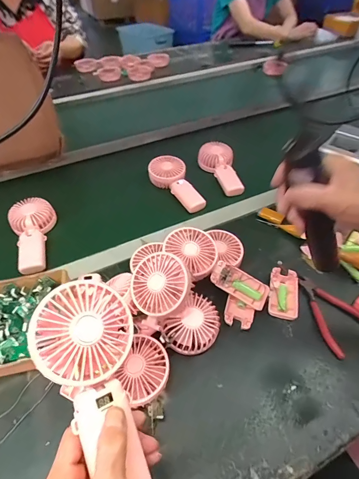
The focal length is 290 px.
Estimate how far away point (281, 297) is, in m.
0.498
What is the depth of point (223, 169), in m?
0.721
